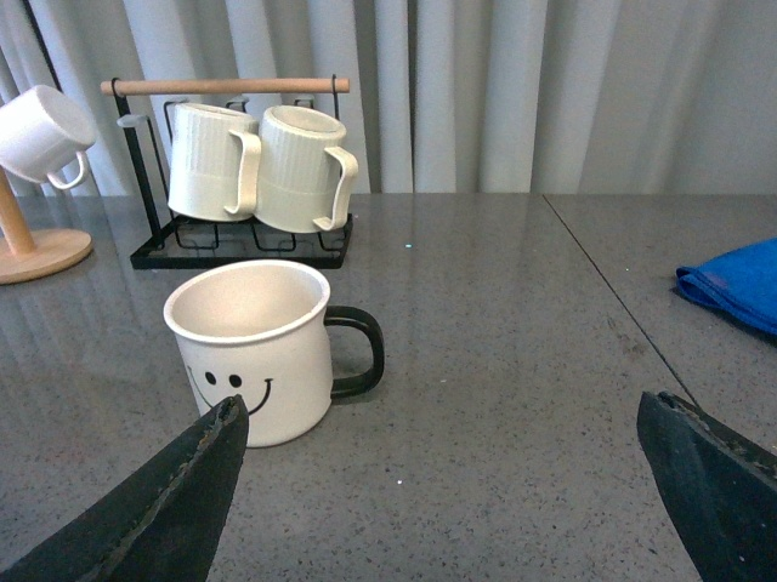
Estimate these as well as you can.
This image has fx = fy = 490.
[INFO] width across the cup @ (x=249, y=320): 11.0 centimetres
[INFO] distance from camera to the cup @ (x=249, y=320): 33.5 centimetres
